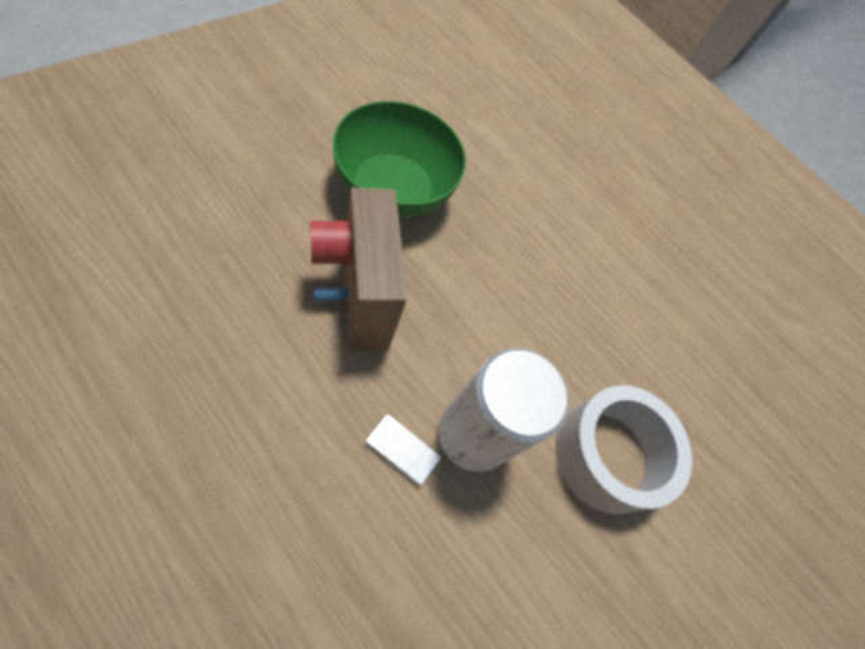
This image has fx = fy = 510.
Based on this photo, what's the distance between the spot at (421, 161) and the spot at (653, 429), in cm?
roughly 36 centimetres
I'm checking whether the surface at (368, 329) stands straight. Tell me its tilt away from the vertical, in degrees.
roughly 0°
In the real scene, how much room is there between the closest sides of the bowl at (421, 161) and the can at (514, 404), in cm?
roughly 17 centimetres
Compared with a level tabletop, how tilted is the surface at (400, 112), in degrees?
roughly 80°
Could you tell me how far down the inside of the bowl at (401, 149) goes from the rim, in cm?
roughly 5 centimetres
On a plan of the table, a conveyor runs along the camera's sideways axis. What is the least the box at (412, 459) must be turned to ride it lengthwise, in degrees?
roughly 36°
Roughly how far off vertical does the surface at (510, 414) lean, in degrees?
roughly 90°
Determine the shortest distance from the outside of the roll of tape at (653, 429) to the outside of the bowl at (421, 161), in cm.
roughly 23 centimetres
